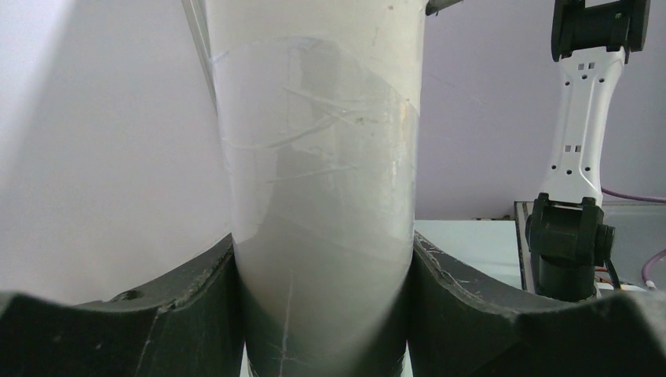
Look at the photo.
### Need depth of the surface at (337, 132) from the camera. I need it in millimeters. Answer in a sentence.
From the viewpoint of this photo, the surface at (337, 132) is 77 mm away.

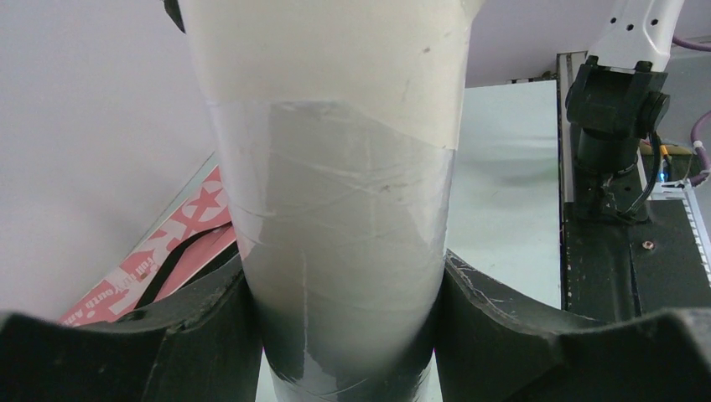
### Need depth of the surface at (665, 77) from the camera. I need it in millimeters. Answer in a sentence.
From the viewpoint of this photo, the surface at (665, 77) is 360 mm away.

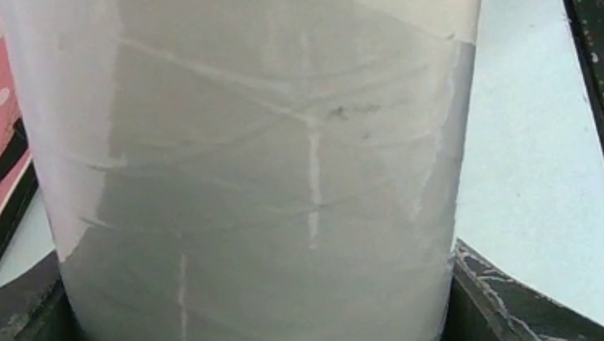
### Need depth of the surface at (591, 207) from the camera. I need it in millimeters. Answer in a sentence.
From the viewpoint of this photo, the surface at (591, 207) is 362 mm away.

